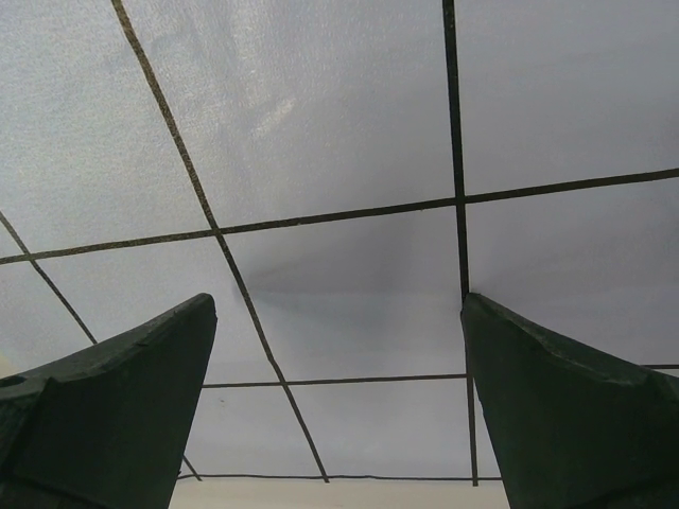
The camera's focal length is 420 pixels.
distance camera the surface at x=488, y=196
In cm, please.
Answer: 13 centimetres
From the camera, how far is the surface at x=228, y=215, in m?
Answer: 0.15 metres
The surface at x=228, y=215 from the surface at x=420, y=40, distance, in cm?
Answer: 8 centimetres
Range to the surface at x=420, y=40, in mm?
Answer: 108 millimetres
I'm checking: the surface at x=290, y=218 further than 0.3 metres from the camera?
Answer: no
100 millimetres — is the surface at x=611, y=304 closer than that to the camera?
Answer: no
